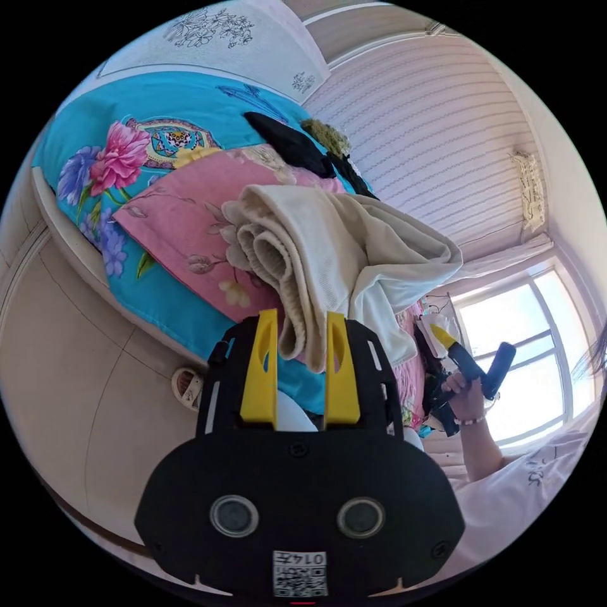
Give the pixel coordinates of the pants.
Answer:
(303, 253)

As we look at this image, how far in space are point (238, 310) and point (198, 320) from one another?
58mm

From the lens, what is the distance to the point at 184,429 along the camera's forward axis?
1.680 feet

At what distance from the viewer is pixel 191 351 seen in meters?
0.218

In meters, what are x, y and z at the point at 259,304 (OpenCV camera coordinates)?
(-0.064, -0.007, 0.236)

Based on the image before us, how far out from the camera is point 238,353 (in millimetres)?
84

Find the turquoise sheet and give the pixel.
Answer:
(126, 114)

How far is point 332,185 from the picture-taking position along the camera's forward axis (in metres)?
0.605

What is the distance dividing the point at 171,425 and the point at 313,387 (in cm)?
64.7

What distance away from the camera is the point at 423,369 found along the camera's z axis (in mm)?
857

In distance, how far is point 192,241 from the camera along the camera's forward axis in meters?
0.180

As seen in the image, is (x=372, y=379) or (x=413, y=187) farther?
(x=413, y=187)

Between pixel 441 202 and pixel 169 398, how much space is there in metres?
2.759

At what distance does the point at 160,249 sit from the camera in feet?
0.510

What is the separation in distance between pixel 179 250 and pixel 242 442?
0.694 feet

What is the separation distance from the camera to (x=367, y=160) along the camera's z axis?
1.384 meters

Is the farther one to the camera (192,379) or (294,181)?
(192,379)

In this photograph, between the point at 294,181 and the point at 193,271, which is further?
the point at 294,181

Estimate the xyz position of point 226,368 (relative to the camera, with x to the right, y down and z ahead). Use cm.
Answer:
(-3.8, 2.8, 7.6)
